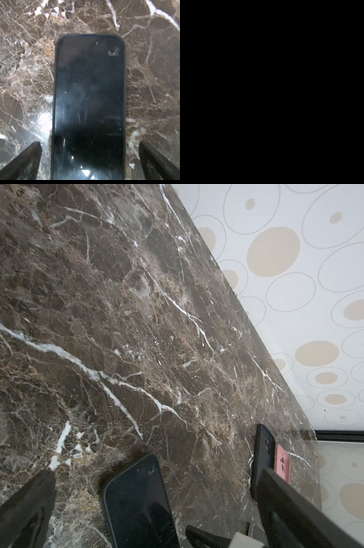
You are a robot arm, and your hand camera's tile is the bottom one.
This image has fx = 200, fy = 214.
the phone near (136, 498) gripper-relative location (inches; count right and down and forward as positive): (-0.7, 4.9, 2.9)
